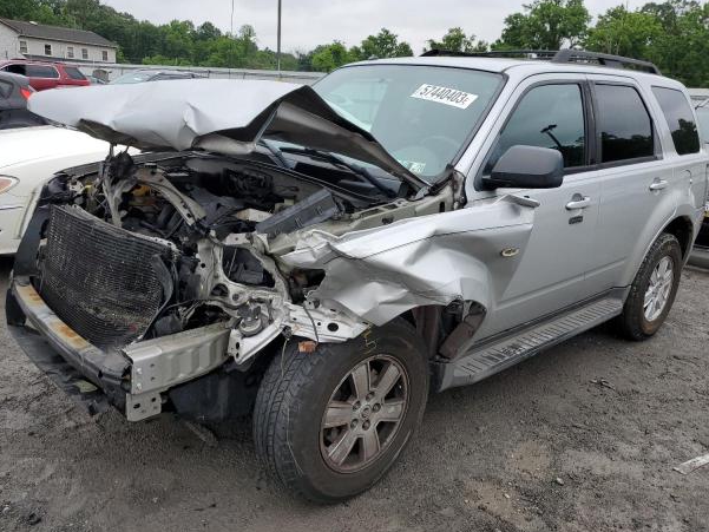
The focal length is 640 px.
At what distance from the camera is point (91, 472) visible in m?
2.93

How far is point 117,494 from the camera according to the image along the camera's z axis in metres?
2.79

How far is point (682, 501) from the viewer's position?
301 centimetres

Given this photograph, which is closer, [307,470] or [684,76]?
[307,470]

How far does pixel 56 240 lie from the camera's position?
10.3 feet

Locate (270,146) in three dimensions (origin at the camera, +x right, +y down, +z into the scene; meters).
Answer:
(-0.46, -0.66, 3.53)

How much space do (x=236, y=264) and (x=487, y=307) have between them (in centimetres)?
119

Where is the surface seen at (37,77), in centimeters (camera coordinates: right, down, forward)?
(-940, -559, 1890)

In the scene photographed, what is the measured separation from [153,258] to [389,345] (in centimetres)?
103

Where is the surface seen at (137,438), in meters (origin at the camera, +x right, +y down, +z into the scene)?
(-1.08, 0.86, 3.21)

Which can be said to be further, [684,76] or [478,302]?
[684,76]

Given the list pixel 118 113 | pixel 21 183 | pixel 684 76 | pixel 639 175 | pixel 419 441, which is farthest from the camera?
pixel 684 76

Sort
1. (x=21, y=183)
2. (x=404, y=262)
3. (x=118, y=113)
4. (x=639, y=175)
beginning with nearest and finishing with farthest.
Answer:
(x=404, y=262), (x=118, y=113), (x=639, y=175), (x=21, y=183)

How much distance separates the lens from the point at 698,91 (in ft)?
58.8

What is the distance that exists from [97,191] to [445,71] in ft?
6.62

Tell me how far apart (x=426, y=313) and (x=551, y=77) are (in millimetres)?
1642

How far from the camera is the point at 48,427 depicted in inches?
128

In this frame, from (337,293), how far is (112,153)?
1.67 metres

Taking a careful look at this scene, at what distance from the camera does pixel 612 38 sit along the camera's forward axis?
3732 cm

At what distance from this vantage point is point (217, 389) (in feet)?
8.39

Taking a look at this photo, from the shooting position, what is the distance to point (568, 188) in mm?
3501

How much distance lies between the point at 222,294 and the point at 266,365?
360 millimetres

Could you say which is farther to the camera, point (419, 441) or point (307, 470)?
point (419, 441)
